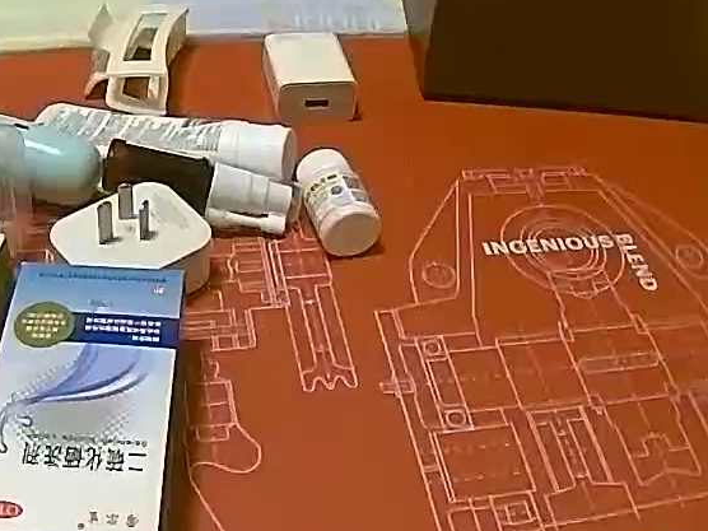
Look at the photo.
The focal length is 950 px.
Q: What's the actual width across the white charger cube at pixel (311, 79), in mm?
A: roughly 43 mm
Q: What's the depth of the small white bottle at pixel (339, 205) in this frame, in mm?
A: roughly 407 mm
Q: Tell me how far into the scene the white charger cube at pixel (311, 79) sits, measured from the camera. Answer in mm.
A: roughly 473 mm
